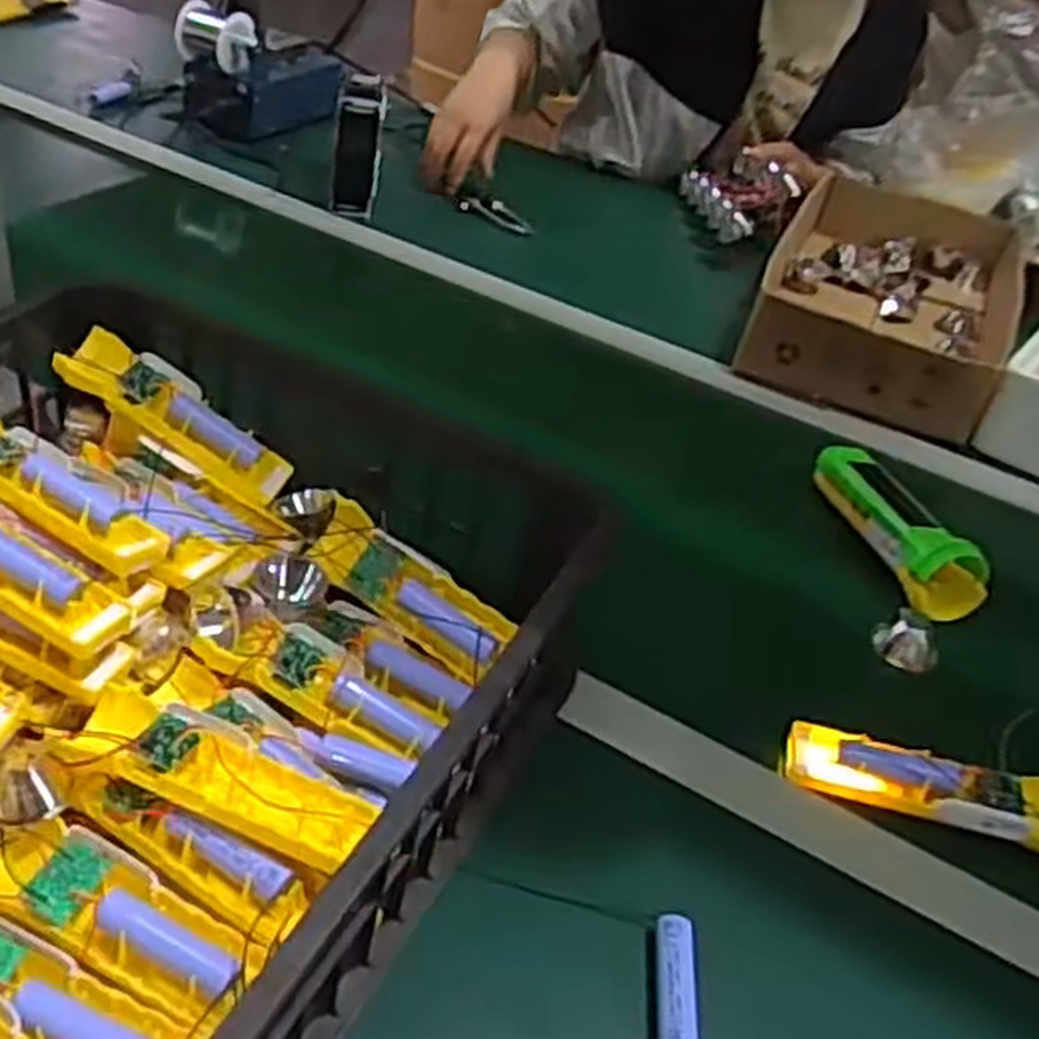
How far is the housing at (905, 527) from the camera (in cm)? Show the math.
Endpoints: (818, 452), (976, 610)
True span ≈ 16.6 cm
Span in the image = √((976 − 818)² + (610 − 452)²) = 223 px
Focal length ≈ 1090 px
Depth = focal length × true span ÷ span in the image = 1090 × 16.6 ÷ 223 = 81.1 cm
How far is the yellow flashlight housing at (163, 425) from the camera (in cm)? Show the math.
Endpoints: (58, 353), (277, 497)
True span ≈ 16.8 cm
Span in the image = √((277 − 58)² + (497 − 353)²) = 262 px
Depth = focal length × true span ÷ span in the image = 1090 × 16.8 ÷ 262 = 69.9 cm
